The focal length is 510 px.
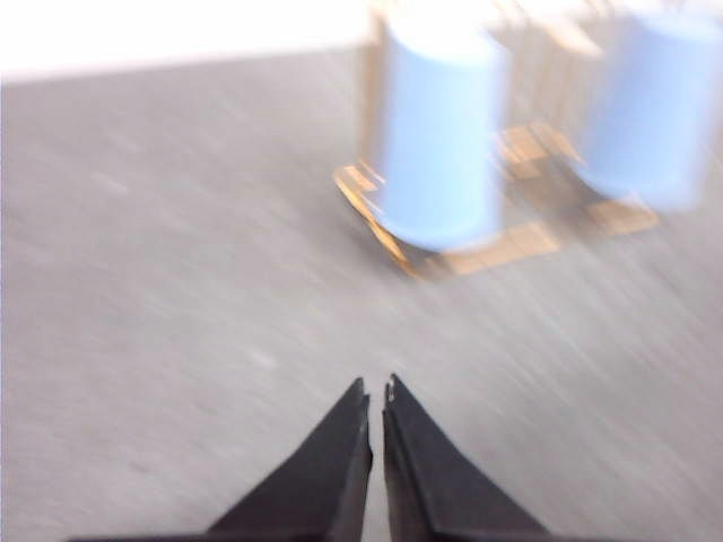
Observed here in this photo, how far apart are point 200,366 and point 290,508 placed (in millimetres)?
244

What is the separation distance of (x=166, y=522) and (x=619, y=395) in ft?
0.81

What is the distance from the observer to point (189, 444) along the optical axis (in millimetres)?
263

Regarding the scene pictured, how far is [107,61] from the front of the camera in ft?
1.99

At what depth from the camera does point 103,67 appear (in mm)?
604

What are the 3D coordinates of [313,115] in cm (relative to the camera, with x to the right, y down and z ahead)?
(-6.6, -16.4, 54.3)

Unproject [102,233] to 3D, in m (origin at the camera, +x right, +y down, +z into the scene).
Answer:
(-0.204, -0.028, 0.384)

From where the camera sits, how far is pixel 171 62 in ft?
2.04

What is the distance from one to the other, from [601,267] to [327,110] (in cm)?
32.7

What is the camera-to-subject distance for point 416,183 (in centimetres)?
30.6

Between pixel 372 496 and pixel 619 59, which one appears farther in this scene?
pixel 619 59

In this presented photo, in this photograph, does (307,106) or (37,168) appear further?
(307,106)

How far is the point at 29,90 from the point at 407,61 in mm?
486

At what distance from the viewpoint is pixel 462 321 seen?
33.5 centimetres

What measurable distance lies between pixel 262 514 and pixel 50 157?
1.610 ft

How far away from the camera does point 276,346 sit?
0.31 metres

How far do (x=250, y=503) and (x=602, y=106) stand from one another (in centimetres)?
35.3

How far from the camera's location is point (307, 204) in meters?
0.42

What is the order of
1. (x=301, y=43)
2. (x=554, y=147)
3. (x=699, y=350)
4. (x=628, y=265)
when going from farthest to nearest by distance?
(x=301, y=43) > (x=554, y=147) > (x=628, y=265) > (x=699, y=350)

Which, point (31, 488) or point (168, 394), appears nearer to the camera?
point (31, 488)

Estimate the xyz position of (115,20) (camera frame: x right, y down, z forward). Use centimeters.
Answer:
(-29.5, -28.3, 58.5)

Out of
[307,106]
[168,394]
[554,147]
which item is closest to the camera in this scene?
[168,394]

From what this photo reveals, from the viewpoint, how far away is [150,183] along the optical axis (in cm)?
43.5
